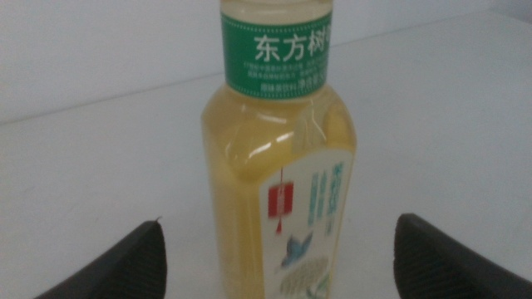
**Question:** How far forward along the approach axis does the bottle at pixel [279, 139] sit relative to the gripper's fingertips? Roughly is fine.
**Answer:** 0.08m

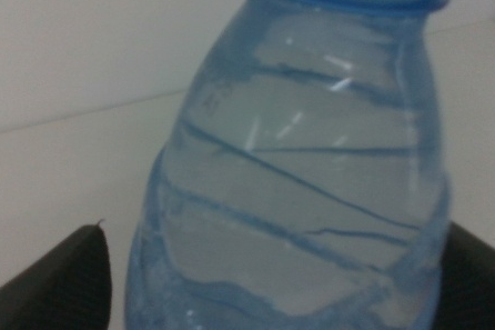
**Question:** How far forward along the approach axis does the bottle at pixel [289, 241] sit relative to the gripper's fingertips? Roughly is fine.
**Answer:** 0.12m

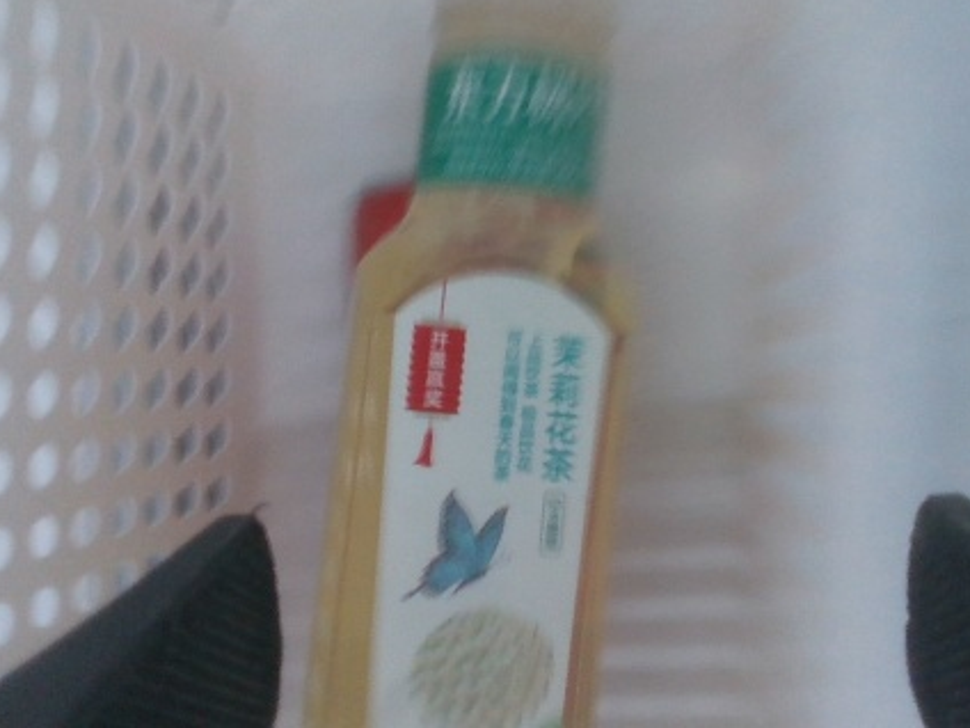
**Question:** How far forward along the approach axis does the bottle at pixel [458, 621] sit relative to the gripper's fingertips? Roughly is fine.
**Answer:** 0.08m

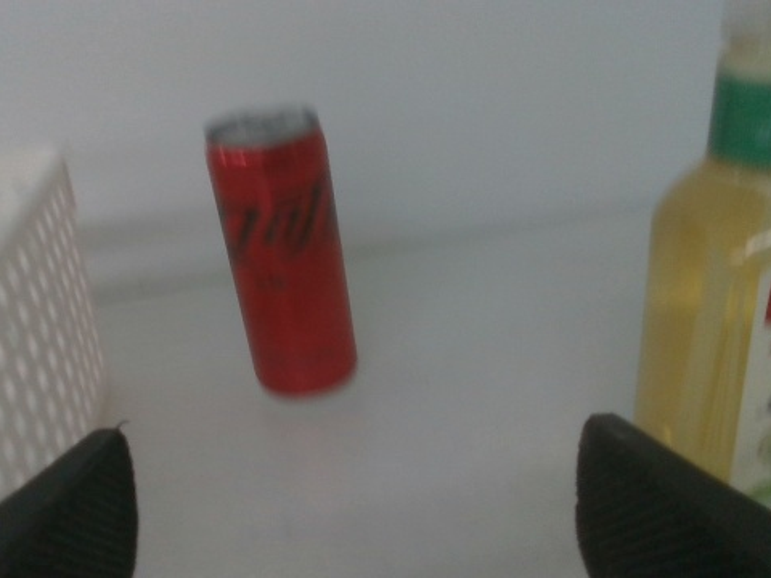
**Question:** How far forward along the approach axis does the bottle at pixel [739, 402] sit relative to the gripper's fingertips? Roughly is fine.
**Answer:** 0.10m

